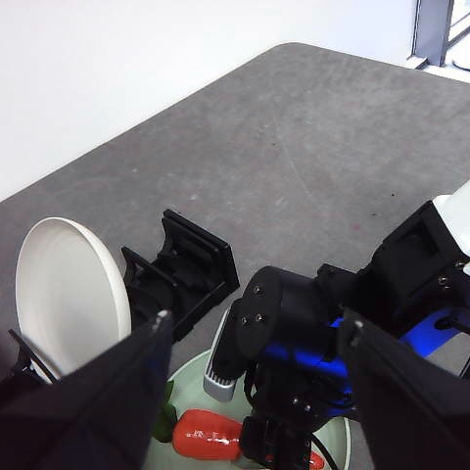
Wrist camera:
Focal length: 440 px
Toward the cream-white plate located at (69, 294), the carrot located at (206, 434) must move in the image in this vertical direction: up.
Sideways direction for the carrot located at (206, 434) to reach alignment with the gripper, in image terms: right.
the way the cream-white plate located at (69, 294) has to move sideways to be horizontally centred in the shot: right.
